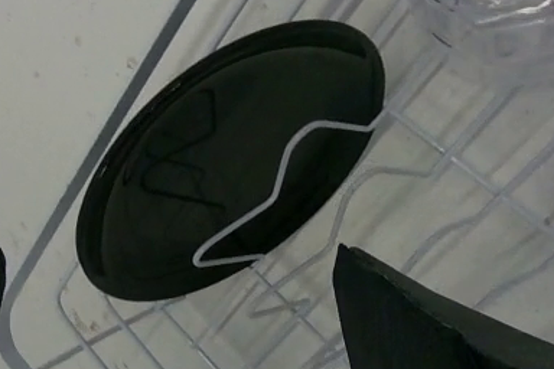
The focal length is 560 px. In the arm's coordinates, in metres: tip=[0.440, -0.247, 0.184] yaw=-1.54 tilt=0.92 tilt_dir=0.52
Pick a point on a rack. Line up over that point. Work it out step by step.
Rack: at (479, 193)
Spot straight below the gripper: (346, 218)
Gap right in the picture ~ 0.061 m
Gap up in the picture ~ 0.015 m
Picture right, in the arm's axes = (cos(yaw), sin(yaw)) = (cos(-1.54), sin(-1.54)) = (0.031, -1.000)
Picture up, in the arm's axes = (-sin(yaw), cos(yaw)) = (1.000, 0.031)
Move = gap right * picture right + gap up * picture up = 0.061 * (0.031, -1.000) + 0.015 * (1.000, 0.031) = (0.017, -0.061) m
New position = tip + move = (0.440, -0.247) + (0.017, -0.061) = (0.457, -0.308) m
Distance to move = sqrt(0.017**2 + (-0.061)**2) = 0.063 m
Lined up before the move (within 0.02 m)? 0.063 >= 0.02, so no
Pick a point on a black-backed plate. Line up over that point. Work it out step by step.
Black-backed plate: at (194, 162)
Spot straight below the gripper: (346, 218)
Gap right in the picture ~ -0.024 m
Gap up in the picture ~ 0.030 m
Picture right, in the arm's axes = (cos(yaw), sin(yaw)) = (cos(-1.54), sin(-1.54)) = (0.031, -1.000)
Picture up, in the arm's axes = (-sin(yaw), cos(yaw)) = (1.000, 0.031)
Move = gap right * picture right + gap up * picture up = -0.024 * (0.031, -1.000) + 0.030 * (1.000, 0.031) = (0.029, 0.025) m
New position = tip + move = (0.440, -0.247) + (0.029, 0.025) = (0.469, -0.222) m
Distance to move = sqrt(0.029**2 + 0.025**2) = 0.038 m
Lined up before the move (within 0.02 m)? 0.038 >= 0.02, so no
